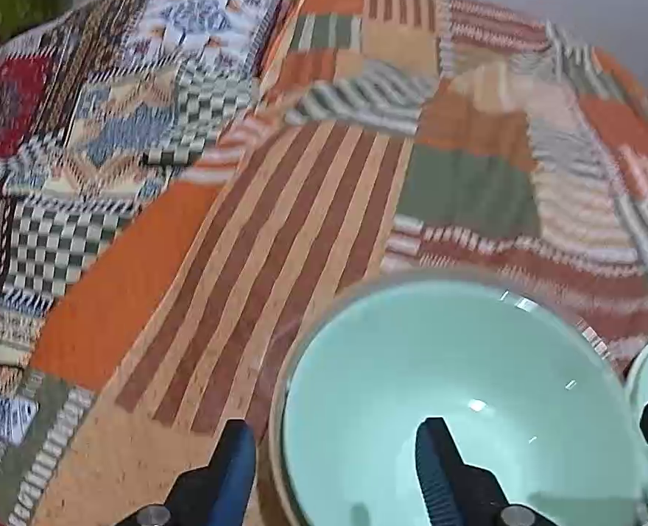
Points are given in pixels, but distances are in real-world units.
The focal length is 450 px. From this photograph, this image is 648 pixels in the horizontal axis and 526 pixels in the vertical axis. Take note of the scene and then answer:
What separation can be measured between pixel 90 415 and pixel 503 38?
0.742m

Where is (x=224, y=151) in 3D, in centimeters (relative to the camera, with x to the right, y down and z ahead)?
(-8.0, -9.1, 35.0)

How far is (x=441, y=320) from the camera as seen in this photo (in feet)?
0.611

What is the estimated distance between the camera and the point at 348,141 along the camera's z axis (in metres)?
0.359

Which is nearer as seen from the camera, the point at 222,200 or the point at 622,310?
the point at 622,310

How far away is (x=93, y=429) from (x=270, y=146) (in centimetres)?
24.3

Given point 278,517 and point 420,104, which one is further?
point 420,104

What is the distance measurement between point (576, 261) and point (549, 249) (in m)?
0.022

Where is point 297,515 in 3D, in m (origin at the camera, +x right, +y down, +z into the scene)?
(-0.009, 0.077, 0.123)

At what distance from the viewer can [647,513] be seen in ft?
0.439

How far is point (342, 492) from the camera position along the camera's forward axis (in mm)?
144

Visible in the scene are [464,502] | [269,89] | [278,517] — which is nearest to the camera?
[464,502]

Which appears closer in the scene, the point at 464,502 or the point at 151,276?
the point at 464,502

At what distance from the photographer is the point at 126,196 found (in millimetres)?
423

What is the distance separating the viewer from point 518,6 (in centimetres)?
126.0

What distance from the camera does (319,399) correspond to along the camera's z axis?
0.157 metres

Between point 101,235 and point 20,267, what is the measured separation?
0.334ft

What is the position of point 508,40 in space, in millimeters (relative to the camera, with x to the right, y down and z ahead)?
(291, -369, 628)

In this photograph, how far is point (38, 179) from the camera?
1.369 feet

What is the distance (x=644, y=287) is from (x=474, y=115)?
0.762ft

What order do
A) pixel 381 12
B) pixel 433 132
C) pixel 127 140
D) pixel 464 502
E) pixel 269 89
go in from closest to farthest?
pixel 464 502 → pixel 433 132 → pixel 127 140 → pixel 269 89 → pixel 381 12

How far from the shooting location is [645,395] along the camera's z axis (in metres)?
0.180

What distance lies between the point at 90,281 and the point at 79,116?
0.378m
